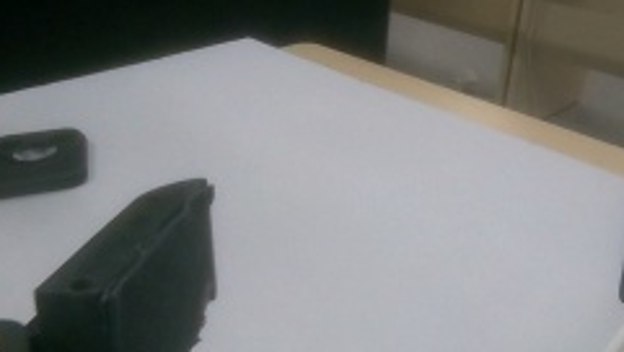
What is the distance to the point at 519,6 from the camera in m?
1.687

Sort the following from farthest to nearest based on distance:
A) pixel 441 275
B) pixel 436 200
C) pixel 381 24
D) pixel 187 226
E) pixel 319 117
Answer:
pixel 381 24 → pixel 319 117 → pixel 436 200 → pixel 441 275 → pixel 187 226

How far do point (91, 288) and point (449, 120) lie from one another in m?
0.467

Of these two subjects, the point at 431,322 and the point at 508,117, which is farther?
the point at 508,117

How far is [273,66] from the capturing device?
2.044 feet

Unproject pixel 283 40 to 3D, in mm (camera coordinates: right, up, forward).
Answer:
(-83, 416, 1737)

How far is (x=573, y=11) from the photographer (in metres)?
1.588

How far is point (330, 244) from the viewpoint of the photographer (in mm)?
348

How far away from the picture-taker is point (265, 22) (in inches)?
65.28

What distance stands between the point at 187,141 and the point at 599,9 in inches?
57.86

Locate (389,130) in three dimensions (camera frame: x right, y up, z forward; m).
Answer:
(0.068, 0.040, 0.488)

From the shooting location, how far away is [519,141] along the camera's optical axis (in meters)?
0.466

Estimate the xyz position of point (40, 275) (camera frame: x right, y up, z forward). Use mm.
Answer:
(-150, -55, 327)

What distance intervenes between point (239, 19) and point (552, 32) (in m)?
0.937

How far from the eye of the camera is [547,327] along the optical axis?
0.924 feet

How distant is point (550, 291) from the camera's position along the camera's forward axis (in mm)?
305

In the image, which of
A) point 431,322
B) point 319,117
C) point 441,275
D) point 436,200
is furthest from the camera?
point 319,117

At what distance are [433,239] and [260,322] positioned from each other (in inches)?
4.83

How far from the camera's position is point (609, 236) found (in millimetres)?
348

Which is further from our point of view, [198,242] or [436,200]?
[436,200]

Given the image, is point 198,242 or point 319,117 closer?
point 198,242

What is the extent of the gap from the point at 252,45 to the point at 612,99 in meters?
1.879

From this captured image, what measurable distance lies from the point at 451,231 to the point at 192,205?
0.289 m
